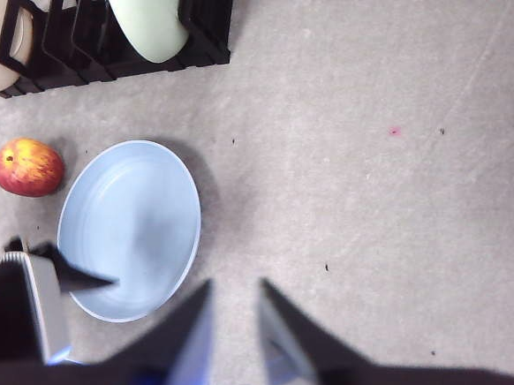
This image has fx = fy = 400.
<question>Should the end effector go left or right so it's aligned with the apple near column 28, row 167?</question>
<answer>left</answer>
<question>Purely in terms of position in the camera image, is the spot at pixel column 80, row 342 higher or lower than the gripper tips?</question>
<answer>lower</answer>
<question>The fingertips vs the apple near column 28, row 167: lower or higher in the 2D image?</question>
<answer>lower</answer>
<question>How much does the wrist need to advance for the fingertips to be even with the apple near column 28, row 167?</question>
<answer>352 mm</answer>
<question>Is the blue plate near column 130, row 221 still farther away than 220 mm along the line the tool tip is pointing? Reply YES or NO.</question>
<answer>YES</answer>
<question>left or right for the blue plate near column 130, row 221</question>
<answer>left</answer>
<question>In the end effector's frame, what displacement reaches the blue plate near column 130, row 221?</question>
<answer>126 mm to the left, 108 mm down, 316 mm forward</answer>
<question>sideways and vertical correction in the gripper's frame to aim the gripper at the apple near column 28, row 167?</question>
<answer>251 mm to the left, 53 mm down</answer>
